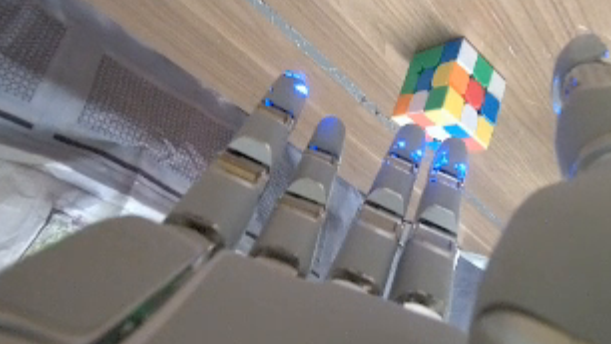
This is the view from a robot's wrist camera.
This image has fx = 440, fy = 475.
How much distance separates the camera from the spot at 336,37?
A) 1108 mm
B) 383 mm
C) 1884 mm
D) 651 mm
B
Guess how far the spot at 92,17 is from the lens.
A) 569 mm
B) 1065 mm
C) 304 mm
A
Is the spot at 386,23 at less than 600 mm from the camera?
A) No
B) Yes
B
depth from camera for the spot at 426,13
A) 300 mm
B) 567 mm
A
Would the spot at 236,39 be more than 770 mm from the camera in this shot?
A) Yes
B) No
B
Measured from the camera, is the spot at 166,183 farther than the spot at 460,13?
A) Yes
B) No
A
